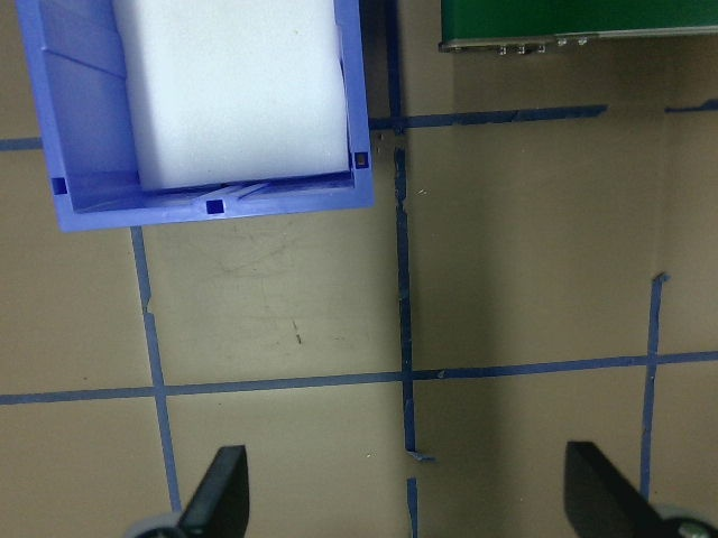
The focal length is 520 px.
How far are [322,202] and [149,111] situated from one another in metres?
0.195

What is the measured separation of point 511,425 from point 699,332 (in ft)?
0.659

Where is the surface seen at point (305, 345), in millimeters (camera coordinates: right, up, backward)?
(-56, -73, -499)

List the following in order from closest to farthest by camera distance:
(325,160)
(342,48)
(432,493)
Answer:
(342,48) < (325,160) < (432,493)

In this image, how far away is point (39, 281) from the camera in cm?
48.4

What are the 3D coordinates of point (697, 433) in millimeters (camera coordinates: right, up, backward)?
(337, -165, -522)

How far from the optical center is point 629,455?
52.7cm

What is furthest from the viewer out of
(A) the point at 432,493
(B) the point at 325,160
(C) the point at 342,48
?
(A) the point at 432,493

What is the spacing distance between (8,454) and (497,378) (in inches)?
19.59

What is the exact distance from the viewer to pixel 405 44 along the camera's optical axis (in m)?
0.438

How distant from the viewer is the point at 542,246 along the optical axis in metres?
0.478

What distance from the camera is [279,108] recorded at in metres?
0.429

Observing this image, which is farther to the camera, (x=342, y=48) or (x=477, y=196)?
(x=477, y=196)

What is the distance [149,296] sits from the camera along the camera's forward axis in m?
0.487

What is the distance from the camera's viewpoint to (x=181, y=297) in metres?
0.488

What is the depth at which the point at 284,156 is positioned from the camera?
1.431 ft

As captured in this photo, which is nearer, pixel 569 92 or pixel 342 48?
pixel 342 48

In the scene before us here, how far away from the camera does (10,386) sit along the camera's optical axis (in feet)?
1.663

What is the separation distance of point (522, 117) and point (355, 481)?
388mm

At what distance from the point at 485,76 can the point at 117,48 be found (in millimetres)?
302

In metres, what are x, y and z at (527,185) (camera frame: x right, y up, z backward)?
(0.147, 0.076, -0.466)

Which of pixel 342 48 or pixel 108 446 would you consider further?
pixel 108 446

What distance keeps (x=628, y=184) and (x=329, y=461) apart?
39.0 cm
